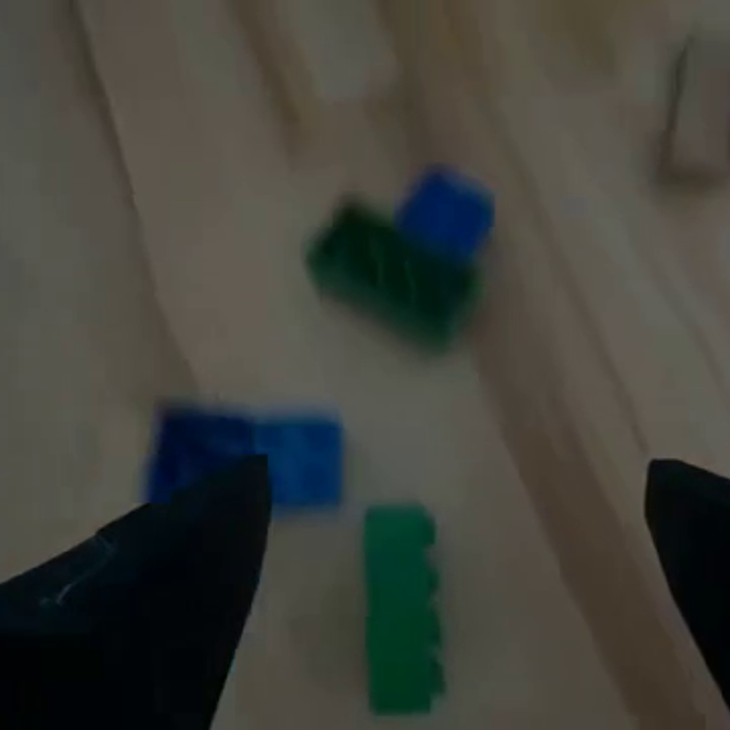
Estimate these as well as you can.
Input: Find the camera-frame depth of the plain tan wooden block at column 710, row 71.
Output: Around 29.5 centimeters
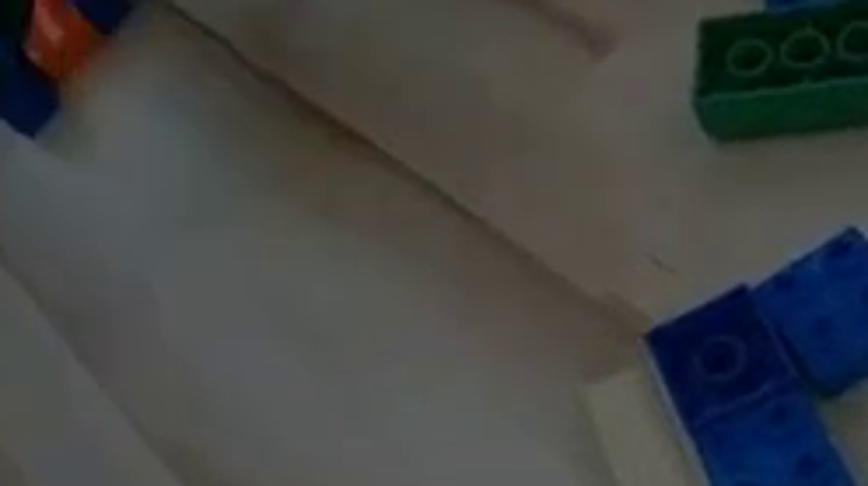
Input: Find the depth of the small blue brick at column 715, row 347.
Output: Around 30.9 centimeters
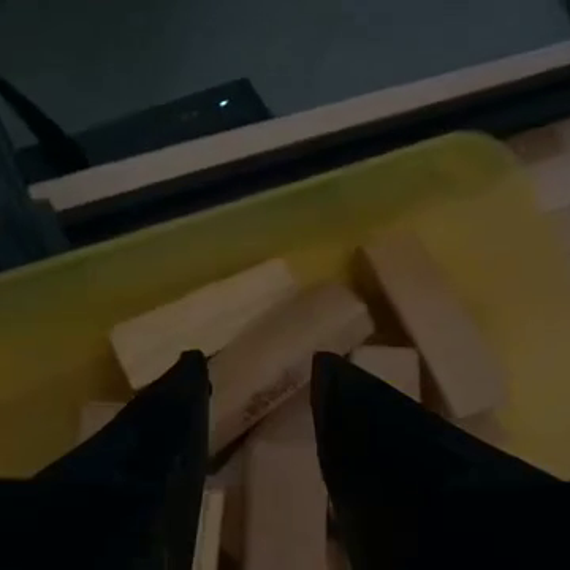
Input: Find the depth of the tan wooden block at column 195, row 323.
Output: Around 18.7 centimeters
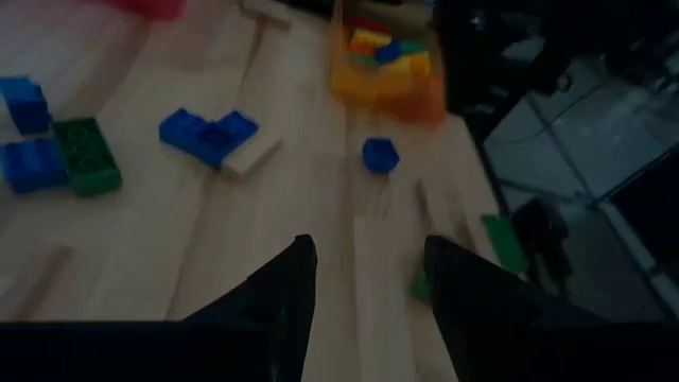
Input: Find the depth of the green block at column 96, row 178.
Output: Around 25.5 centimeters
